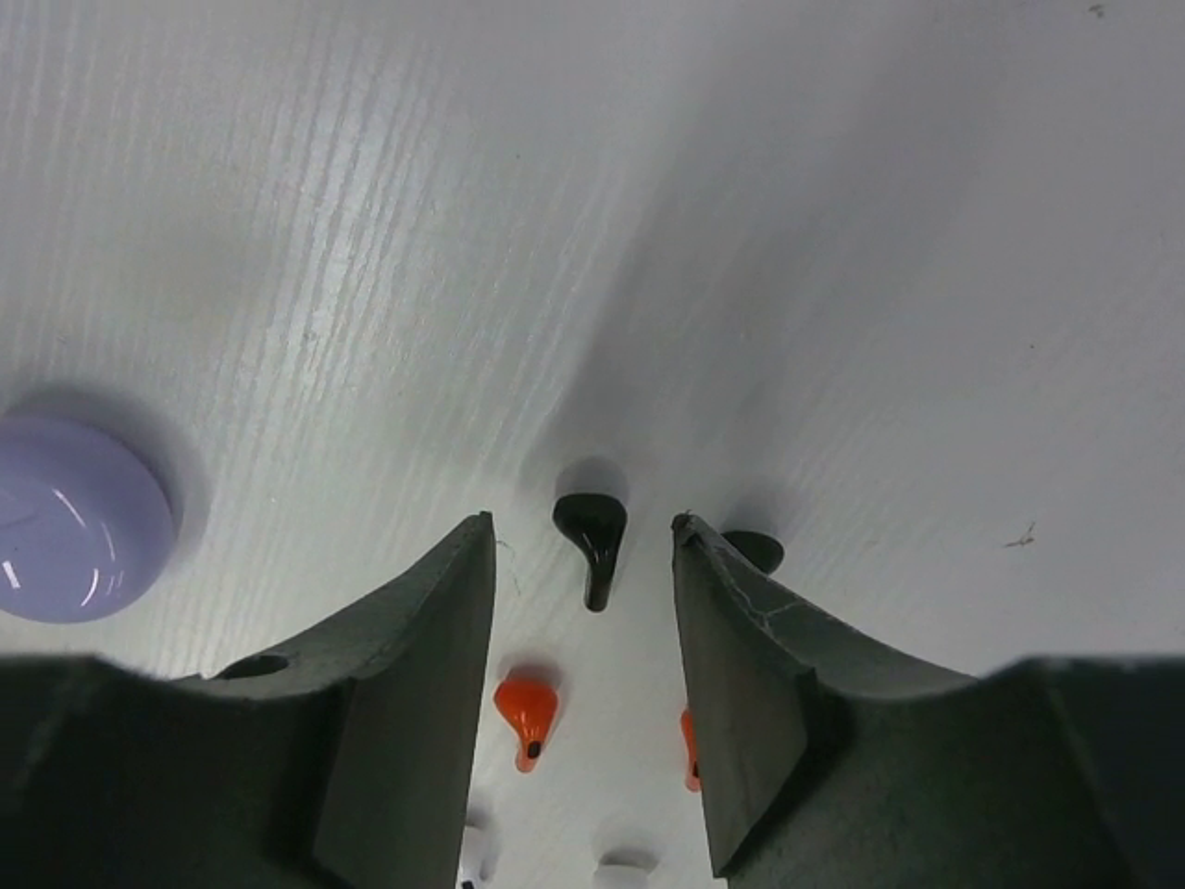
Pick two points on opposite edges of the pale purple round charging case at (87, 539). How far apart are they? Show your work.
True size ≈ 4.3 cm
Edge pixels: (87, 426), (87, 619)
Apparent size = 619 − 426 = 193 px
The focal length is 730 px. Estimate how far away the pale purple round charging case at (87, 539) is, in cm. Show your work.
Distance = focal length × true size / apparent size = 730 × 4.3 / 193 = 16.3 cm
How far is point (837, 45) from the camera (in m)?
0.13
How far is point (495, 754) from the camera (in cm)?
19.9
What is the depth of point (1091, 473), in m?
0.16
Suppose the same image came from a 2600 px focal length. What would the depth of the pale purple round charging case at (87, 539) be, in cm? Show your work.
Distance = focal length × true size / apparent size = 2600 × 4.3 / 193 = 57.9 cm
